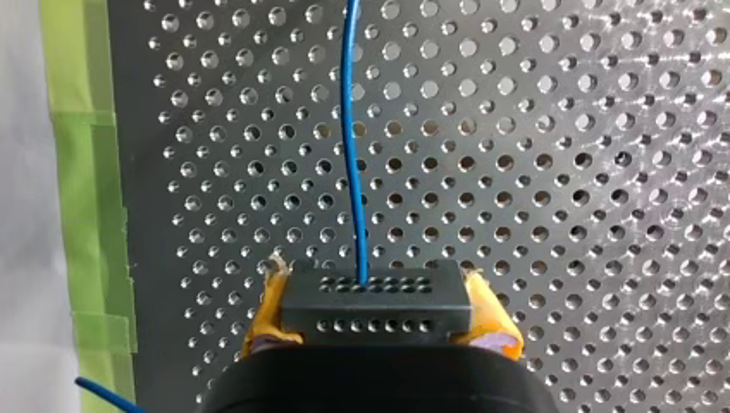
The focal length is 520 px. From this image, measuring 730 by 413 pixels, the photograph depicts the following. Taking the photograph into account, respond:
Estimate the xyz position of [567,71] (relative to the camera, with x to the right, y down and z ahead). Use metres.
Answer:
(0.103, -0.077, 0.267)

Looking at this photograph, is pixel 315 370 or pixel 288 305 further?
pixel 288 305

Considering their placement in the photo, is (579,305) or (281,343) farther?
(579,305)

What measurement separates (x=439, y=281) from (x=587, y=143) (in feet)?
0.628

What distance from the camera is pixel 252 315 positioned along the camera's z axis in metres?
0.324

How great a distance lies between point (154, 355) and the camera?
0.336 meters

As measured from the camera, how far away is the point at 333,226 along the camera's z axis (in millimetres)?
301

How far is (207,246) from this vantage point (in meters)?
0.313

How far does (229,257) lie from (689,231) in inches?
10.23

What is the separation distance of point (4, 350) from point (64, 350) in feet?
0.160

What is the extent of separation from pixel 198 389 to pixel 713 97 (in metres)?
0.341

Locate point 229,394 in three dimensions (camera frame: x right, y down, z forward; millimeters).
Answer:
(-21, 27, 80)

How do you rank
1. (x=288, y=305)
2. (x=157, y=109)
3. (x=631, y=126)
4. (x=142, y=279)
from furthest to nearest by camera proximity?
(x=142, y=279) > (x=157, y=109) > (x=631, y=126) > (x=288, y=305)

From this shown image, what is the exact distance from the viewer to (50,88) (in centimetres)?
30.0

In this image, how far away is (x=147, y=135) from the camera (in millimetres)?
300

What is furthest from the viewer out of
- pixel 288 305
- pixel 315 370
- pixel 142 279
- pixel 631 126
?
pixel 142 279

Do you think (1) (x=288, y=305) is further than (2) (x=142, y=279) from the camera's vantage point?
No

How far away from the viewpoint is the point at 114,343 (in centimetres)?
33.7

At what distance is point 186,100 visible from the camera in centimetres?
29.3

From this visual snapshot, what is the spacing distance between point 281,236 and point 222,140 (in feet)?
0.212

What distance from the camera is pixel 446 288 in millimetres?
118

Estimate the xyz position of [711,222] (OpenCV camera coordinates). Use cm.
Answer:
(18.4, 0.1, 27.8)

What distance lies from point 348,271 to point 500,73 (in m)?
0.185
